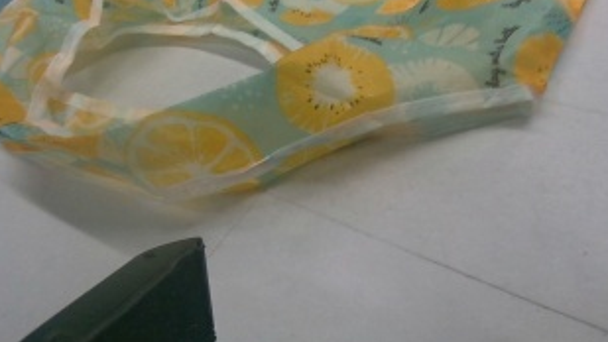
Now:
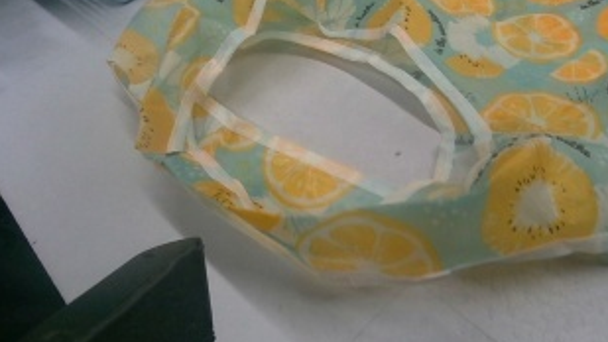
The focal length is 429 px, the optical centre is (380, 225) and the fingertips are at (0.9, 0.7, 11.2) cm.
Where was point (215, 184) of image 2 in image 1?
[51, 136]
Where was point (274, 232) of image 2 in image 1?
[101, 155]
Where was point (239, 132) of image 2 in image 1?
[94, 112]
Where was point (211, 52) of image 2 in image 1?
[56, 46]
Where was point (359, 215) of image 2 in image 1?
[166, 114]
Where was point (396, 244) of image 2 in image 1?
[210, 137]
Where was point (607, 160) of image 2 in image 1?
[398, 45]
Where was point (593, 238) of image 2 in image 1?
[395, 108]
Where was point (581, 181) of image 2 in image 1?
[375, 64]
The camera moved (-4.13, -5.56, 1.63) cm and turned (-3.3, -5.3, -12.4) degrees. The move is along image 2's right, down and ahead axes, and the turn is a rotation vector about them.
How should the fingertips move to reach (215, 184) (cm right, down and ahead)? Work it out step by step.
Match in image 1: (51, 136)
Lens distortion: small
With the camera's turn undone = (51, 136) rotated by (3.3, 5.3, 12.4) degrees = (132, 54)
Disparity in y = 54 - 184 = -130 px
Pixels from centre = 54 - 225 = -171 px
Depth = (focal length × move down - pixels from centre × move ahead) / disparity = (429 × (-5.56) - (-171) × 1.63) / (-130) = (-2385.24 - (-278.73)) / (-130) = -2106.51 / (-130) = 16.2 cm
Right of the camera = (x - centre x) × depth / focal length = (215 - 380) × 16.2 / 429 = -6.2 cm
Down from the camera = (y - centre y) × depth / focal length = (184 - 225) × 16.2 / 429 = -1.5 cm
From the fingertips = (right, down, depth) - fingertips = (-6.2, -1.5, 16.2) - (0.9, 0.7, 11.2) = (-7.1, -2.2, 5.0) cm
Between the fingers? no
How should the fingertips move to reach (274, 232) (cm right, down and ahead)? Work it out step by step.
Match in image 1: (101, 155)
Lens distortion: small
With the camera's turn undone = (101, 155) rotated by (3.3, 5.3, 12.4) degrees = (173, 82)
Disparity in y = 82 - 232 = -150 px
Pixels from centre = 82 - 225 = -143 px
Depth = (focal length × move down - pixels from centre × move ahead) / disparity = (429 × (-5.56) - (-143) × 1.63) / (-150) = (-2385.24 - (-233.09)) / (-150) = -2152.15 / (-150) = 14.3 cm
Right of the camera = (x - centre x) × depth / focal length = (274 - 380) × 14.3 / 429 = -3.5 cm
Down from the camera = (y - centre y) × depth / focal length = (232 - 225) × 14.3 / 429 = 0.2 cm
From the fingertips = (right, down, depth) - fingertips = (-3.5, 0.2, 14.3) - (0.9, 0.7, 11.2) = (-4.4, -0.5, 3.1) cm
Between the fingers? no
